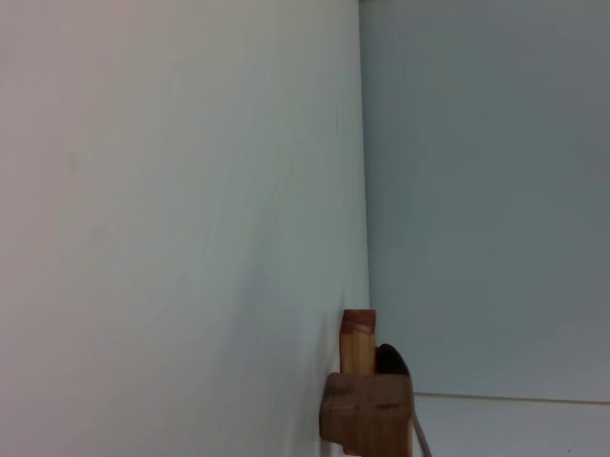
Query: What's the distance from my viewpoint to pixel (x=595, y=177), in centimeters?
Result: around 47.8 cm
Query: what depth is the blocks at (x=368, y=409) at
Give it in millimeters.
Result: around 196 mm
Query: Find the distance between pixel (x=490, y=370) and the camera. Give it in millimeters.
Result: around 591 mm
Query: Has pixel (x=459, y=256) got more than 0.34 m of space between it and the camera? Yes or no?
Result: yes
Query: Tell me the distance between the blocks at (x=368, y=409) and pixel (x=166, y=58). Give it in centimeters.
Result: around 15.4 cm
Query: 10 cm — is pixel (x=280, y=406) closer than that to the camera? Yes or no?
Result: no
